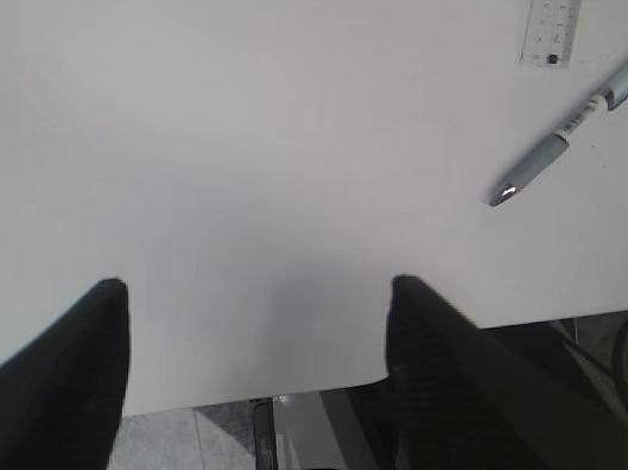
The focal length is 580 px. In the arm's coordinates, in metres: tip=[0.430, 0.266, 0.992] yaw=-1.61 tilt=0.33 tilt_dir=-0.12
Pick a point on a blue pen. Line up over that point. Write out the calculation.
Blue pen: pixel (563, 144)
Where the gripper would land: (242, 206)
Error right in the picture ≈ 0.188 m
Error up in the picture ≈ 0.039 m
Picture right, in the arm's axes = (cos(yaw), sin(yaw)) = (cos(-1.61), sin(-1.61)) = (-0.039, -0.999)
Picture up, in the arm's axes = (-sin(yaw), cos(yaw)) = (0.999, -0.039)
Move = error right × picture right + error up × picture up = 0.188 × (-0.039, -0.999) + 0.039 × (0.999, -0.039) = (0.032, -0.189) m
Target = tip + move = (0.430, 0.266) + (0.032, -0.189) = (0.462, 0.077) m
Distance to move = √(0.032² + (-0.189)²) = 0.192 m
Lined up before the move (within 0.02 m)? 0.192 ≥ 0.02, so no
